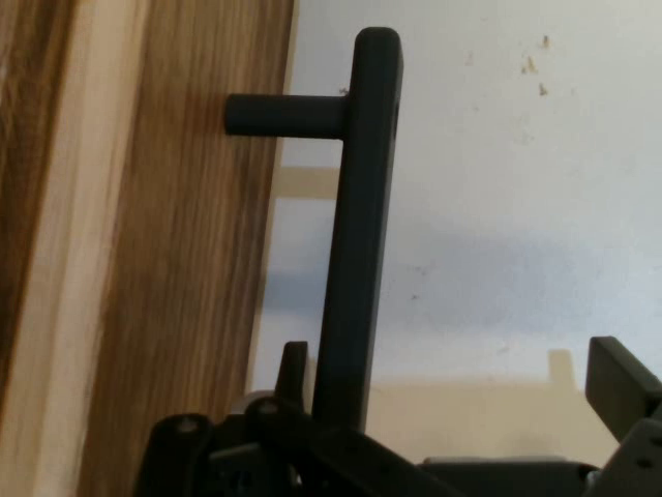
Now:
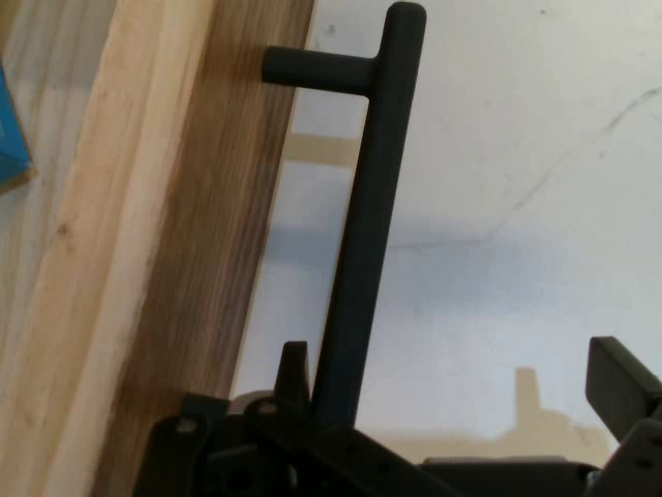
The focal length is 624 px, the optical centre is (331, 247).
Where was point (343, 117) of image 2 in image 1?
[579, 150]
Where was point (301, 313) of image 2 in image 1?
[560, 398]
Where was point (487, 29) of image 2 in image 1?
out of view
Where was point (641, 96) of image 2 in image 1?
out of view
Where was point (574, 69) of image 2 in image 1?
out of view
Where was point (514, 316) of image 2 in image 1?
out of view
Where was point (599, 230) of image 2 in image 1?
out of view
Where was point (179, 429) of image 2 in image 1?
on the gripper
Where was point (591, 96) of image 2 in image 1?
out of view
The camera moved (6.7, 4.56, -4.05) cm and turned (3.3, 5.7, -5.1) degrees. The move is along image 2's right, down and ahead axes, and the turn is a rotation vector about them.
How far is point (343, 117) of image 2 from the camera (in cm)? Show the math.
Match in image 1: (579, 150)
Lens distortion: small
With the camera's turn undone = (579, 150) rotated by (-3.3, -5.7, 5.1) degrees = (514, 208)
Disparity in x = 514 - 343 = 171 px
Pixels from centre = 514 - 331 = 183 px
Depth = (focal length * move right - pixels from centre * move ahead) / disparity = (624 * 6.7 - 183 * (-4.05)) / 171 = (4180.8 - (-741.15)) / 171 = 4921.95 / 171 = 28.8 cm
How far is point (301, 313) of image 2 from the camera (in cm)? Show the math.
Match in image 1: (560, 398)
Lens distortion: small
With the camera's turn undone = (560, 398) rotated by (-3.3, -5.7, 5.1) degrees = (479, 448)
Disparity in x = 479 - 301 = 178 px
Pixels from centre = 479 - 331 = 148 px
Depth = (focal length * move right - pixels from centre * move ahead) / disparity = (624 * 6.7 - 148 * (-4.05)) / 178 = (4180.8 - (-599.4)) / 178 = 4780.2 / 178 = 26.9 cm
